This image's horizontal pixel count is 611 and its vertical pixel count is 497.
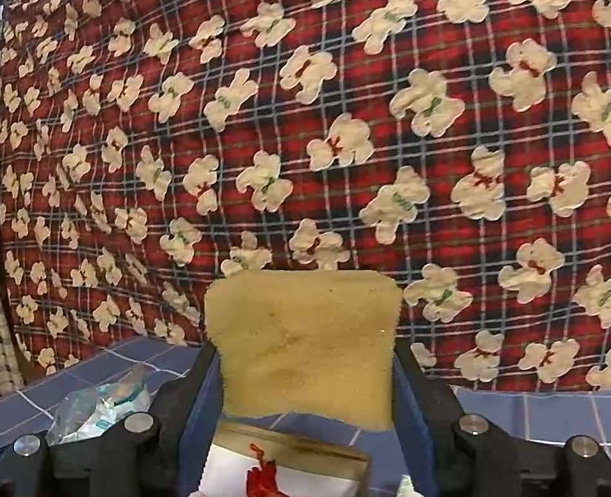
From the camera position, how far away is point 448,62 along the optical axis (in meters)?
0.351

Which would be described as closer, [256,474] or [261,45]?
[256,474]

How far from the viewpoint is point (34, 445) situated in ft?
0.201

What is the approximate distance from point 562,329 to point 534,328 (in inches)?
1.45

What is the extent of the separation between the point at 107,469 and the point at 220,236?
0.458 m

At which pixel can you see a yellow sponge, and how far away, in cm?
[305,342], 10.6 cm

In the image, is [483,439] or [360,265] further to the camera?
[360,265]

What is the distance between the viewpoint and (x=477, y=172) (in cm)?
37.0

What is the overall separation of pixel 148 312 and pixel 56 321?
13.03 inches

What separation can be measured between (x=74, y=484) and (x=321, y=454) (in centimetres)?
27.2

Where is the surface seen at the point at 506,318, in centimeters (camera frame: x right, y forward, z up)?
(22.8, 39.8, -8.0)

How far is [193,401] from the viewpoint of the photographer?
86 millimetres

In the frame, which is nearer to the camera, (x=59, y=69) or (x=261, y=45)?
(x=261, y=45)

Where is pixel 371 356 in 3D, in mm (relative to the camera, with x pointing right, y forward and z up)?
(18, 105, -30)

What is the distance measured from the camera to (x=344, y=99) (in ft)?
1.322

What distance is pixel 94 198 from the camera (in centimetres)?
59.5

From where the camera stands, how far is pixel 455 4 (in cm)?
34.0

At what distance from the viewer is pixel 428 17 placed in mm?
354
